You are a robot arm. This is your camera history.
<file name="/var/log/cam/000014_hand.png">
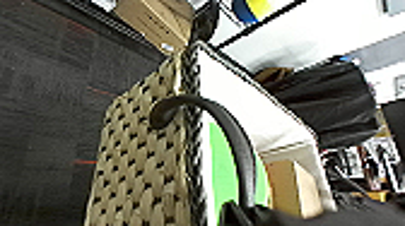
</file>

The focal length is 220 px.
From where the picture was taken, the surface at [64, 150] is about 0.8 metres away.
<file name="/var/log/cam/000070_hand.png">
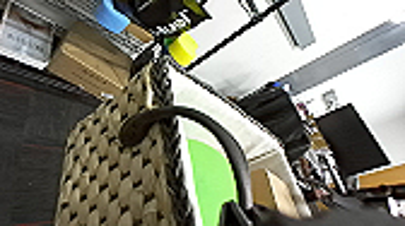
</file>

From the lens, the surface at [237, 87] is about 2.1 metres away.
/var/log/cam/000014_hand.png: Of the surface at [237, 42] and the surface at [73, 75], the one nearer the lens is the surface at [73, 75].
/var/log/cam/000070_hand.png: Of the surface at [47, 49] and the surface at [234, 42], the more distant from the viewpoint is the surface at [234, 42].
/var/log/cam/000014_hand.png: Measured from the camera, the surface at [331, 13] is 1.4 metres away.
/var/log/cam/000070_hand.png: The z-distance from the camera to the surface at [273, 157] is 0.5 metres.
